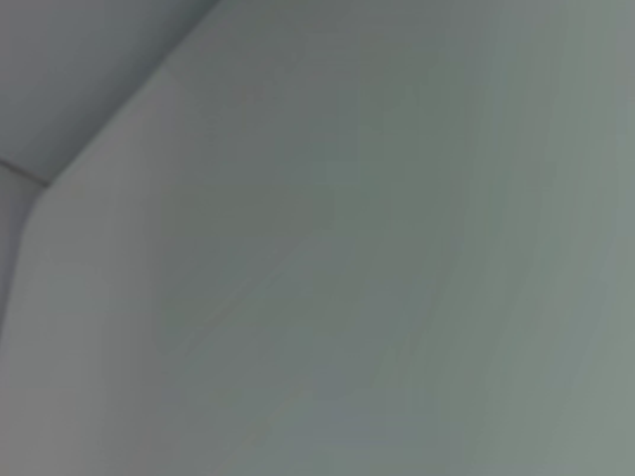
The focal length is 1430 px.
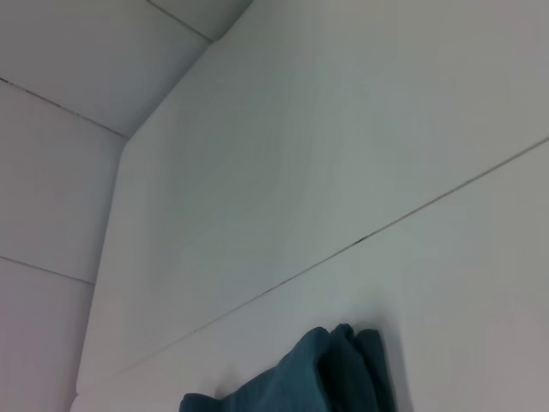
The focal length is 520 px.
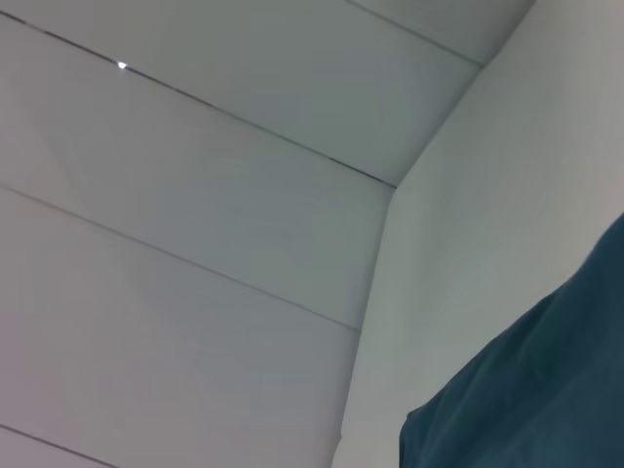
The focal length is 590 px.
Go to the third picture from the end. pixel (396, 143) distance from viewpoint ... 779 mm
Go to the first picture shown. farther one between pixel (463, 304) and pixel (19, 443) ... pixel (19, 443)
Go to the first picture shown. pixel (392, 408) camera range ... 663 mm
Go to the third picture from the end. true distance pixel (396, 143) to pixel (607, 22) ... 163 mm
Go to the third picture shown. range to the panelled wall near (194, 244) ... 1167 mm
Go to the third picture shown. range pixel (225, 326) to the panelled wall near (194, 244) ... 182 mm
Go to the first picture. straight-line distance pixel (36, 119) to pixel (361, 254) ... 576 mm
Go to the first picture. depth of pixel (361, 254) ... 758 mm
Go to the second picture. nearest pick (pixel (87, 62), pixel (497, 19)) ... pixel (497, 19)
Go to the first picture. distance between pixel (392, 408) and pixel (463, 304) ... 60 mm
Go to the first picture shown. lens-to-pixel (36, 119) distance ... 1262 mm
